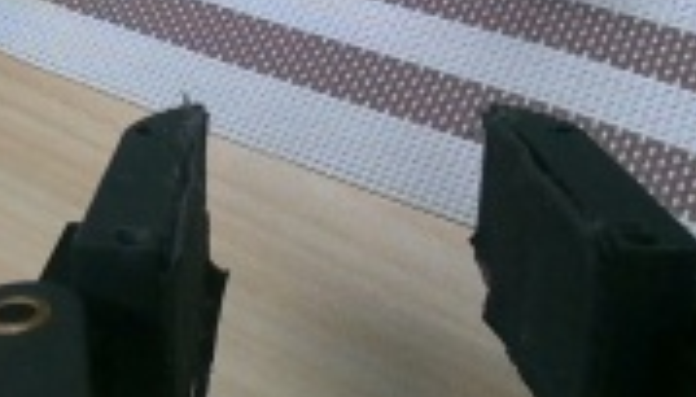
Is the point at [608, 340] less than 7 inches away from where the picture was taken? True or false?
True
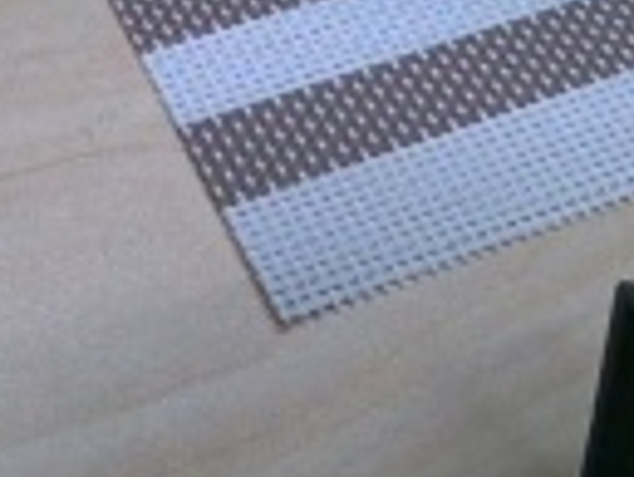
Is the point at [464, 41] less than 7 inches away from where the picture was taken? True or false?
True
